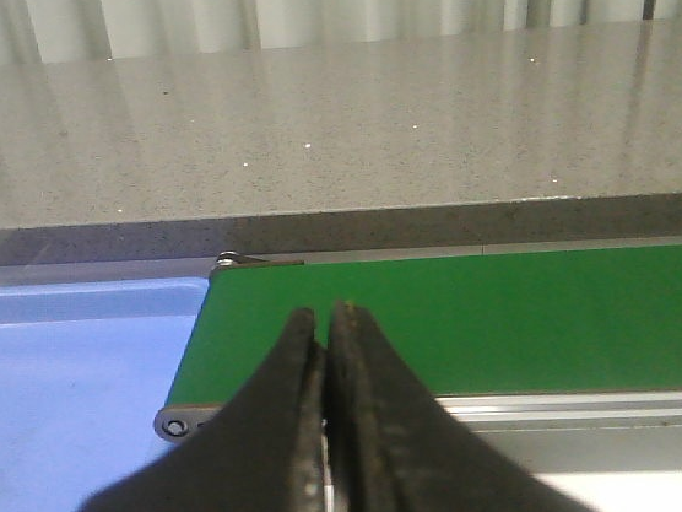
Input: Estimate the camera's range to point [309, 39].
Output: approx. 107.6 cm
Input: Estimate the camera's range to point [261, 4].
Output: approx. 104.2 cm
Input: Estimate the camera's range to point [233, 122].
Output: approx. 75.0 cm
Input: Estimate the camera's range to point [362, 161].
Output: approx. 61.1 cm
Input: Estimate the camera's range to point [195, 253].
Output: approx. 55.1 cm
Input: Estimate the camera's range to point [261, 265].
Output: approx. 50.2 cm
